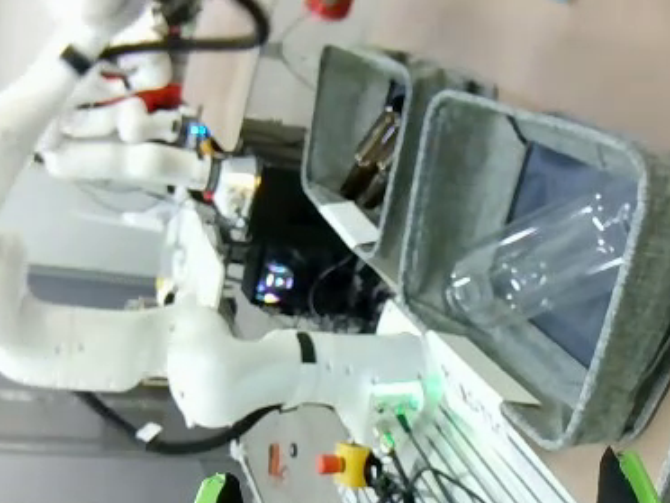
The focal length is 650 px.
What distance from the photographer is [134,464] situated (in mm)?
3984

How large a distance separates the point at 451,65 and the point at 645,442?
529 mm

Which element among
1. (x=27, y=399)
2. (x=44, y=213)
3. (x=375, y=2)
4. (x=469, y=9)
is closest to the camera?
(x=469, y=9)

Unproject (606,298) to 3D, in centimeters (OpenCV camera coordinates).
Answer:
(22.2, 3.5, 50.7)

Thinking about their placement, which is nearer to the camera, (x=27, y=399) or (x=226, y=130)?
(x=226, y=130)

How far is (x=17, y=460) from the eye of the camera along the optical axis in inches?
141.44

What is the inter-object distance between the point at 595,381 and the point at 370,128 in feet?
1.905

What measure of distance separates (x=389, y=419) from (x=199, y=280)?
4.482 ft

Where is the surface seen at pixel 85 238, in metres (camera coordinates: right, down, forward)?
(-2.096, -0.141, 5.280)

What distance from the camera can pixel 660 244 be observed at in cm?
37.9

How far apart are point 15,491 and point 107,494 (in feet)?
1.902

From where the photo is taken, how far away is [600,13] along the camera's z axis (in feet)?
1.848

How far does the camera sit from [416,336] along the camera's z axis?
1.045m

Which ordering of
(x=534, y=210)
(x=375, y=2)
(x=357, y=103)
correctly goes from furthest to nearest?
(x=375, y=2)
(x=357, y=103)
(x=534, y=210)

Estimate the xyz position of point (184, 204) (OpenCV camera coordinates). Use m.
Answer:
(-0.604, -0.194, 2.603)

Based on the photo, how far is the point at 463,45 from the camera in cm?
78.3

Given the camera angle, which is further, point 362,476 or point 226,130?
point 226,130

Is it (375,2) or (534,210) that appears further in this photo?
(375,2)

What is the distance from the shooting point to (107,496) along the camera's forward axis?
365.1 cm

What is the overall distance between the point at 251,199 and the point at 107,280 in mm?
3857

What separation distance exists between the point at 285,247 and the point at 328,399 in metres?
1.442

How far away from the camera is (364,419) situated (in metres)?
1.006

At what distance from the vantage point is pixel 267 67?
1822 mm
